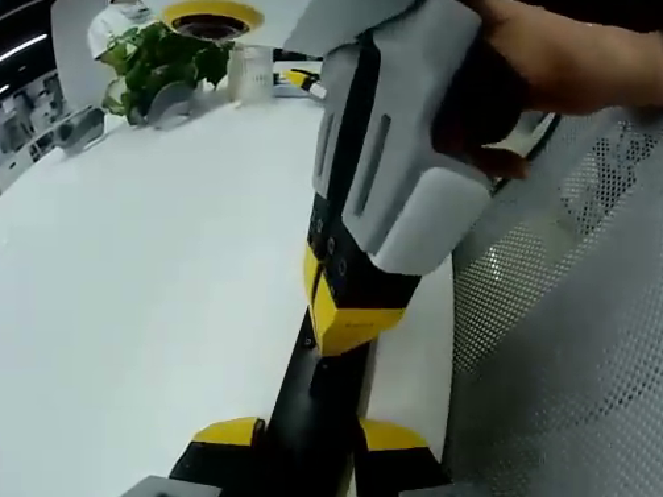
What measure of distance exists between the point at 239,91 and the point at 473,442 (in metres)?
0.614

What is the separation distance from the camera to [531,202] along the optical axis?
6.02 inches

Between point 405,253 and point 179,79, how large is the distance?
60.2 centimetres

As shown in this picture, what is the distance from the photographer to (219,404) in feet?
0.383

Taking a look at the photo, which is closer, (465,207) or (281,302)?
(465,207)

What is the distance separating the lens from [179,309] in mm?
157

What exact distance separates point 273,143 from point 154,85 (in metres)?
0.357

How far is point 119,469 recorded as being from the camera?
0.253 ft

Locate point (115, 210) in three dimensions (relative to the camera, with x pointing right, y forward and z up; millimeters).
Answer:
(-236, 238, 50)

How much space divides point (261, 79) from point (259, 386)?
542mm

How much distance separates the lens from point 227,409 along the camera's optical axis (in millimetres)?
115

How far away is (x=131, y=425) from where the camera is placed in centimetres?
9.8

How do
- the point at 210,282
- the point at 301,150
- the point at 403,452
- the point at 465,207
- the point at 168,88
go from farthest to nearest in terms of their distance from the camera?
the point at 168,88, the point at 301,150, the point at 210,282, the point at 403,452, the point at 465,207

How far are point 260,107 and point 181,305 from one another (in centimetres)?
44.8

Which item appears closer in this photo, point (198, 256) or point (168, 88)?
point (198, 256)

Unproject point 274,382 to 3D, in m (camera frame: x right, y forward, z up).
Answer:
(-0.028, 0.128, -0.068)

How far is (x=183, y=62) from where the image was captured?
427mm

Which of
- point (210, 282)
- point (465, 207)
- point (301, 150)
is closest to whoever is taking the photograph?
point (465, 207)

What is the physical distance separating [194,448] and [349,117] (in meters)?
0.119

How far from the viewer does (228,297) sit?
0.166 metres

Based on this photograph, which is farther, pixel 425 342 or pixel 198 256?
pixel 198 256

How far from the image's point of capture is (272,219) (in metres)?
0.223

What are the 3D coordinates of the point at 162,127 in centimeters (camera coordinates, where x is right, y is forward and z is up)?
(-32.1, 43.6, 24.9)
